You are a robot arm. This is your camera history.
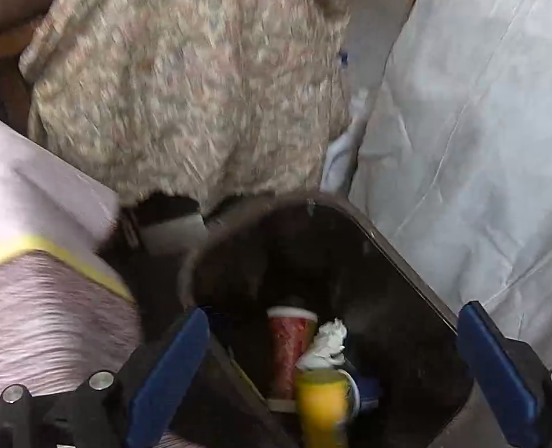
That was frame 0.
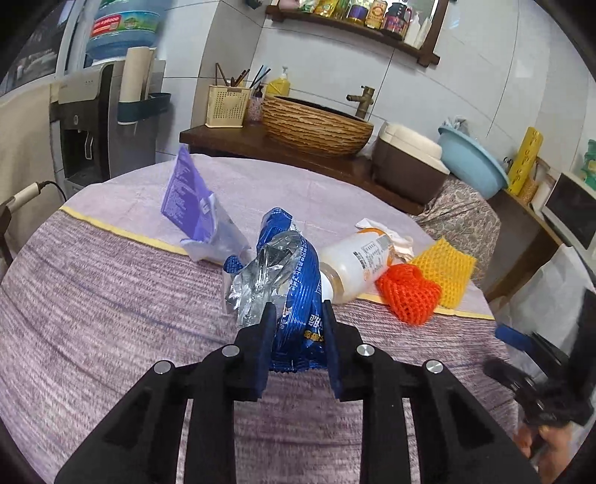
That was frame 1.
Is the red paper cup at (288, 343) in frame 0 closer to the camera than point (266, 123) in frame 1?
yes
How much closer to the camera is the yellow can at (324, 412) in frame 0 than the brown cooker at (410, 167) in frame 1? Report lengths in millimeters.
102 mm
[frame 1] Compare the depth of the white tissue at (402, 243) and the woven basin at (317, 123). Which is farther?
the woven basin
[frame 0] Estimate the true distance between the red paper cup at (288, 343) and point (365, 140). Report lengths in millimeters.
341 mm
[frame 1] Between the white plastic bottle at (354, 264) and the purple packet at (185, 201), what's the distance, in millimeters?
201 mm
